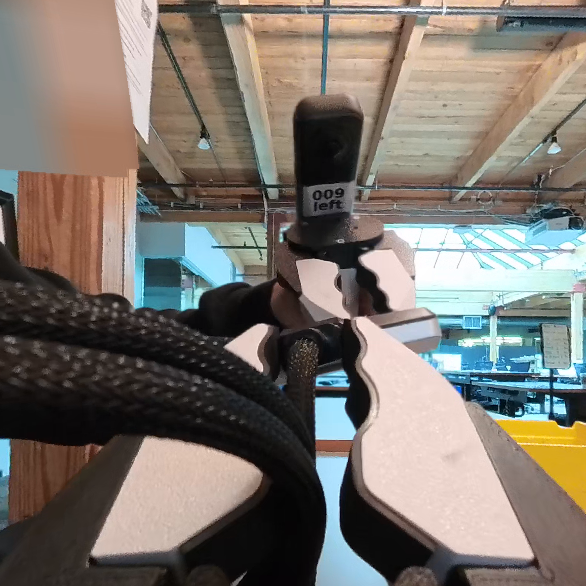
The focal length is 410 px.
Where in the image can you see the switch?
(409,326)

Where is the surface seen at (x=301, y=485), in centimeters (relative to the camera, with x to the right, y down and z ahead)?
(0.2, 3.6, 6.9)

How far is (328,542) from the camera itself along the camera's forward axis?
38.1cm

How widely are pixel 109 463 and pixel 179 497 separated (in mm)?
18

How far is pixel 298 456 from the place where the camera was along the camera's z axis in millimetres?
74

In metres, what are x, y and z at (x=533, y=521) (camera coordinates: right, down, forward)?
(0.040, 0.038, 0.061)

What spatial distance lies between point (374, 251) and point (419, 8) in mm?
2950

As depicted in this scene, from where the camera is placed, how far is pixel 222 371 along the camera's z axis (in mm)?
62

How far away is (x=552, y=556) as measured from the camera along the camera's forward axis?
0.06m

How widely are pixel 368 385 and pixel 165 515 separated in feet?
0.17

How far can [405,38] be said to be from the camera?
3262 mm

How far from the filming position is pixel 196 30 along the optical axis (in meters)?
3.49

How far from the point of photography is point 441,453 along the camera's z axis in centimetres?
7.5

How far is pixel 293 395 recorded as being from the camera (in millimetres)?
116

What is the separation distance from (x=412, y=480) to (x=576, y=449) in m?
0.44
